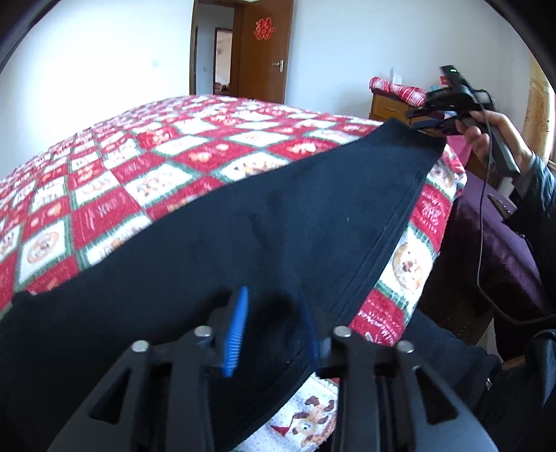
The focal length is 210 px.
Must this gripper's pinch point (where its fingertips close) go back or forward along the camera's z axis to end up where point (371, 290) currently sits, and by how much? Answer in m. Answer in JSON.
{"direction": "forward", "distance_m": 0.029}

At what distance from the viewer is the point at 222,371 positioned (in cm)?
6.3

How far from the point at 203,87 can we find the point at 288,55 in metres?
2.39

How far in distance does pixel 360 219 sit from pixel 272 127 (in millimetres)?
322

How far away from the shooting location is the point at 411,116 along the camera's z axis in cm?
28.7

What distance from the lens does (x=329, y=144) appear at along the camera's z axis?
306 millimetres

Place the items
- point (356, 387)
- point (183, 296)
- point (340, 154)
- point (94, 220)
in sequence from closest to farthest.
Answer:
point (356, 387) < point (183, 296) < point (94, 220) < point (340, 154)

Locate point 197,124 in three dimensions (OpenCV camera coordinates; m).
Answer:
(-0.182, -0.278, 0.452)

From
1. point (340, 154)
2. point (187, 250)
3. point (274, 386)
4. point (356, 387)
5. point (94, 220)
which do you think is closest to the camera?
point (356, 387)

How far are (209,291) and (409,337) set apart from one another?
20.2cm

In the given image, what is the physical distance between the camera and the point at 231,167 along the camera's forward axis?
0.25m

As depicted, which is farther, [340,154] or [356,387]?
[340,154]

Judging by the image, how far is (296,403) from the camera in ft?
0.33

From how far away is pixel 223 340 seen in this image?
7.3 cm

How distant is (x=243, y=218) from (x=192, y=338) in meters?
0.11

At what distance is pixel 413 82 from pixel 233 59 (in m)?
2.39

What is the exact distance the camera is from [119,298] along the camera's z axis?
11.0 cm

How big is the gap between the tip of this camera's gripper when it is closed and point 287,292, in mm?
12

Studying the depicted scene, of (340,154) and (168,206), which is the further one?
(340,154)

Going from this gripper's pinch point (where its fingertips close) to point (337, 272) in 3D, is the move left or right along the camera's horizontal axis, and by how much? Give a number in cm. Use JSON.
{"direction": "right", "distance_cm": 4.8}

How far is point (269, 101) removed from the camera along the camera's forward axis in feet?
7.65

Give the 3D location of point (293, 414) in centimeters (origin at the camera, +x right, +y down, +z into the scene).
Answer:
(1.3, 10.6, 9.4)

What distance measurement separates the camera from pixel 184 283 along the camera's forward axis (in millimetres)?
126

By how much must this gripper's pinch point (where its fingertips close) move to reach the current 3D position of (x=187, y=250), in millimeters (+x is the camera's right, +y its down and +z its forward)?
(-60, -26, 12)

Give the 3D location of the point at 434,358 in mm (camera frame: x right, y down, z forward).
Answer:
(167, 124, 142)

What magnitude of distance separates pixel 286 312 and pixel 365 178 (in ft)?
0.59

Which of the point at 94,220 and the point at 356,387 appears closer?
the point at 356,387
